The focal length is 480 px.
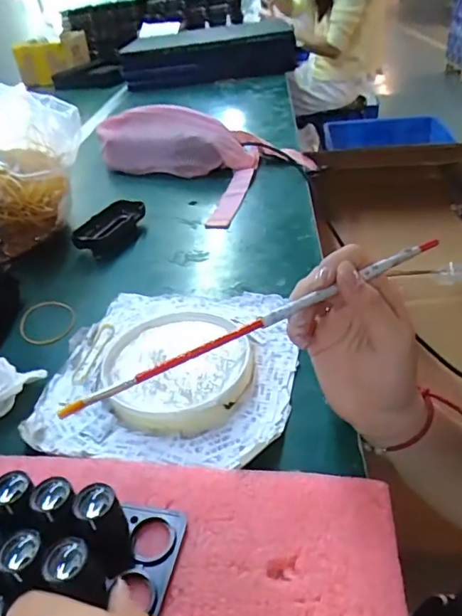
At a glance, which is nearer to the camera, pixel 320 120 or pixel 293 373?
pixel 293 373

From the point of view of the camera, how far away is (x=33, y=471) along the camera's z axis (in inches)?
12.90

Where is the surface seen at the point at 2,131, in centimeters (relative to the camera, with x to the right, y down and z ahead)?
(-28.7, -22.2, 60.0)

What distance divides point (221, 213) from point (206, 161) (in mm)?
157

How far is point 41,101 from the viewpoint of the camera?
0.583m

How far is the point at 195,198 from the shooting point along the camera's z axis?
0.696m

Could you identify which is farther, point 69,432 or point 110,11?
point 110,11

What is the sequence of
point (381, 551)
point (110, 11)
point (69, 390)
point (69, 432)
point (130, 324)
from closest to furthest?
point (381, 551), point (69, 432), point (69, 390), point (130, 324), point (110, 11)

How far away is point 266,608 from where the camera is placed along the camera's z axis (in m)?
0.239

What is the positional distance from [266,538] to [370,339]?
0.129 meters

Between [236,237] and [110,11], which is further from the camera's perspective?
[110,11]

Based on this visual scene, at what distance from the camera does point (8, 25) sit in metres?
2.314

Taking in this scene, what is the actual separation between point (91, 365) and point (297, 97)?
188.6 cm

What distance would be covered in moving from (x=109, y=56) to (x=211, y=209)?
149.5cm

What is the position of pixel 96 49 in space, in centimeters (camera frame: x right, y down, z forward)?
(-51.0, -97.8, 180.7)

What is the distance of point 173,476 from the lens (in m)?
0.307

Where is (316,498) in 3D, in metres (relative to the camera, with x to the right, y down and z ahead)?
(0.051, 0.113, 0.282)

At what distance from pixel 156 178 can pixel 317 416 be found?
0.537 m

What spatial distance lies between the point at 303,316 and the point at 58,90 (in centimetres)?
160.4

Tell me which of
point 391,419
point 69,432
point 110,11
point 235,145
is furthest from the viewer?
point 110,11

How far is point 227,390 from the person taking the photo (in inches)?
13.91

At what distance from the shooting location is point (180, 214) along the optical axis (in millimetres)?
659

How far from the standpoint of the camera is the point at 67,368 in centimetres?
41.4
